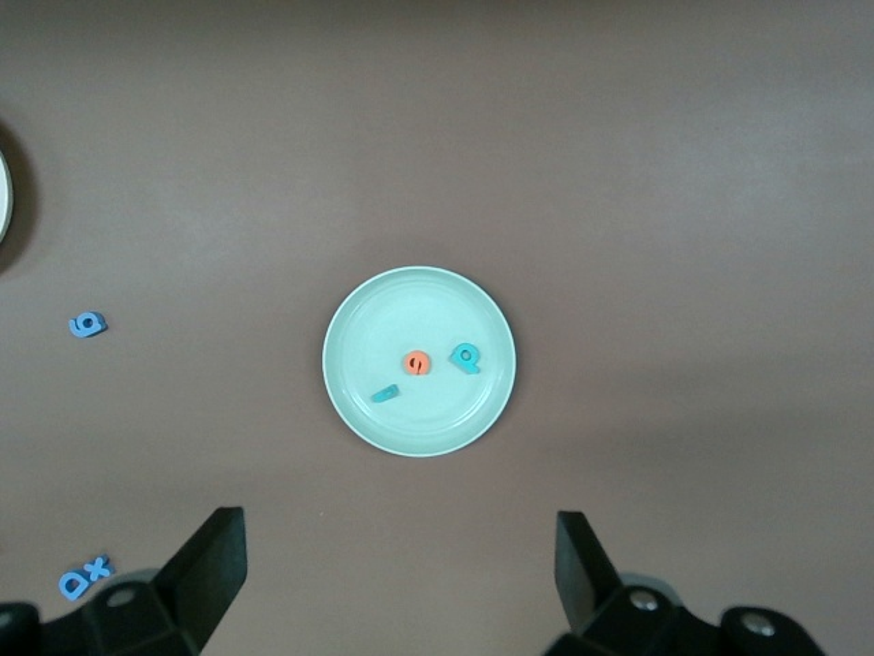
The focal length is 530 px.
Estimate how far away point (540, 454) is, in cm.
57.8
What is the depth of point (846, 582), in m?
0.586
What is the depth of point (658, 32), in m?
0.529
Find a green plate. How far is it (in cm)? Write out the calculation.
Location: (411, 308)
Edges: (322, 361), (515, 361)
Size in pixels = 515 - 322 = 193 px
Real size ~ 19.9 cm
Depth = focal length * real size / size in pixels = 530 * 19.9 / 193 = 54.6 cm
